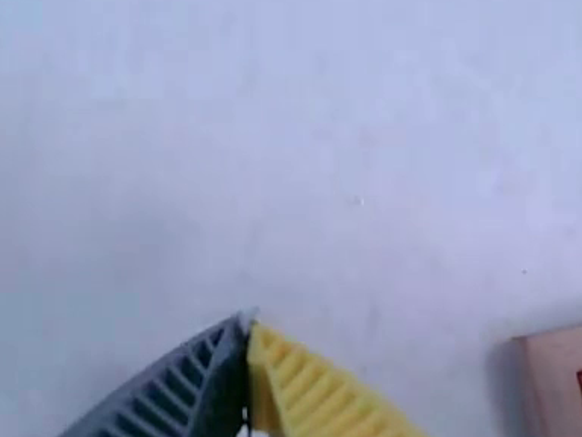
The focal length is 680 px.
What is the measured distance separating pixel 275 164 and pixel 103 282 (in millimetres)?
50

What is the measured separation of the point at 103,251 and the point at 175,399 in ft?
0.228

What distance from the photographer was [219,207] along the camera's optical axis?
166 mm

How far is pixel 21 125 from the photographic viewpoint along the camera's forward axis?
169 mm

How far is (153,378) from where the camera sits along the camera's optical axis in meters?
0.107

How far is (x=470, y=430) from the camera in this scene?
157 mm

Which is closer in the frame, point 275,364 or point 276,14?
point 275,364

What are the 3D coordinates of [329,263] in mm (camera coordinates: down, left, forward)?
(11, -9, 164)

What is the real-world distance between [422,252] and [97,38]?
0.097 metres

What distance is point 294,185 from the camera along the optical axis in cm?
16.7

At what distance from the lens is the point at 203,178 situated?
16.7 centimetres

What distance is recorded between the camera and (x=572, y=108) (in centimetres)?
17.0

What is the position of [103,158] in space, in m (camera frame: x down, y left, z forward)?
(-0.015, 0.046, 0.168)

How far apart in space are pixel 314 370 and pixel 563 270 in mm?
79

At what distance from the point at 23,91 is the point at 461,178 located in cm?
11.0

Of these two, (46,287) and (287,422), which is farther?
(46,287)

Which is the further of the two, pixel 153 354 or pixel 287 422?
pixel 153 354

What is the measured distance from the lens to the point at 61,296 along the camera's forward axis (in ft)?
0.534

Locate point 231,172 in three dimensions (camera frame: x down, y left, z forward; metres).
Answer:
(-0.011, 0.015, 0.167)

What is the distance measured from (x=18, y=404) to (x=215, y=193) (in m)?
0.067

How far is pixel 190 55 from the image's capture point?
0.172m
